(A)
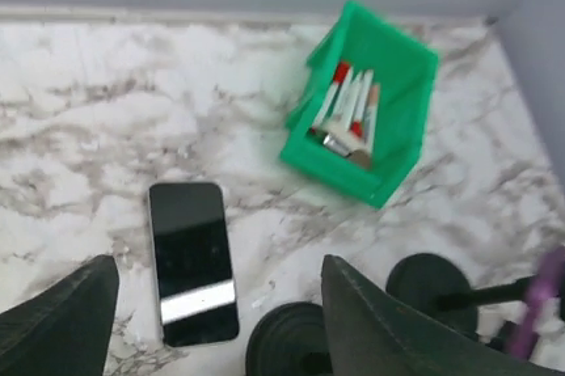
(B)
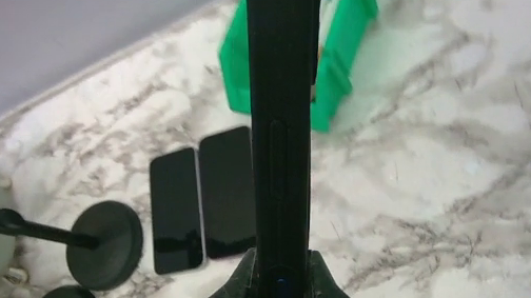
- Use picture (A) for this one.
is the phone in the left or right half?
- Left
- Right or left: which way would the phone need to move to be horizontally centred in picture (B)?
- Right
